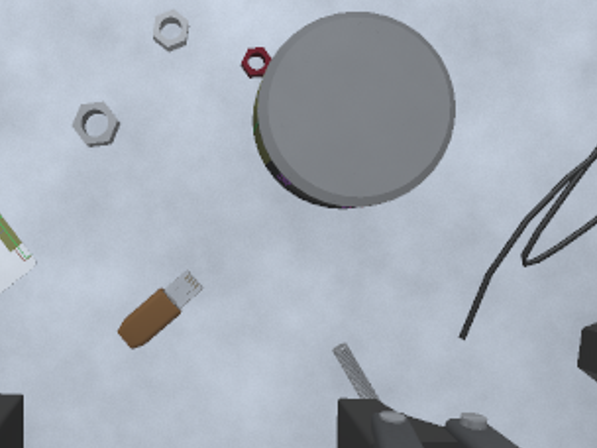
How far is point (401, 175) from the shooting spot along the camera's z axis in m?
0.255

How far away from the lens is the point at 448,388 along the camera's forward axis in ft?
0.966

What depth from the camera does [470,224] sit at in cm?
29.7

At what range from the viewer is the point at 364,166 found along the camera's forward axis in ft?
0.827

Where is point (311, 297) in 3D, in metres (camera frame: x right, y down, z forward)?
(0.005, 0.036, 0.284)

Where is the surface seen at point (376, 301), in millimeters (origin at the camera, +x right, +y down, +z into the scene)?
(35, 38, 289)

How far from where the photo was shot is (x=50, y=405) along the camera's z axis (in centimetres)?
26.2

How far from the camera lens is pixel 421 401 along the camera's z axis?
0.958ft

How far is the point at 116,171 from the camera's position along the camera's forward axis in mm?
268

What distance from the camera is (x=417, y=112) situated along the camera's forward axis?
0.840ft

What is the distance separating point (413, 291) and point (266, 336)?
0.074 metres

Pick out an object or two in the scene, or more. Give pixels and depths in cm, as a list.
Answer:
- plug [158, 311]: 25.9 cm
- bolt [354, 372]: 27.7 cm
- nut [87, 114]: 26.0 cm
- can [354, 111]: 25.2 cm
